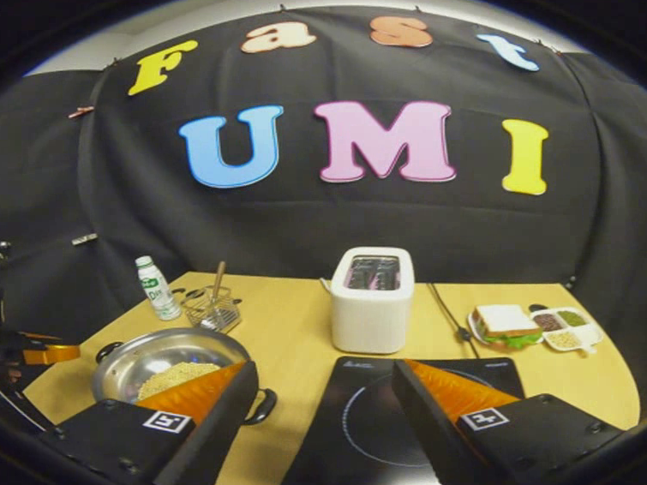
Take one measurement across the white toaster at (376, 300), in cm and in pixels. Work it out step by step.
True span ≈ 10.9 cm
Endpoints: (331, 300), (411, 300)
Span in pixels = 411 - 331 = 80 px
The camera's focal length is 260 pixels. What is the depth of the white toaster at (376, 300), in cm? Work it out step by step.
Distance from the camera = focal length × true span / span in pixels = 260 × 10.9 / 80 = 35.4 cm
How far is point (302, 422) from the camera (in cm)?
27.6
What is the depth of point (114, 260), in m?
0.717
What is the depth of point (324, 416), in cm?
26.0
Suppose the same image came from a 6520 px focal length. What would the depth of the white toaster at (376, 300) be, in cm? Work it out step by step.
Distance from the camera = focal length × true span / span in pixels = 6520 × 10.9 / 80 = 888.4 cm
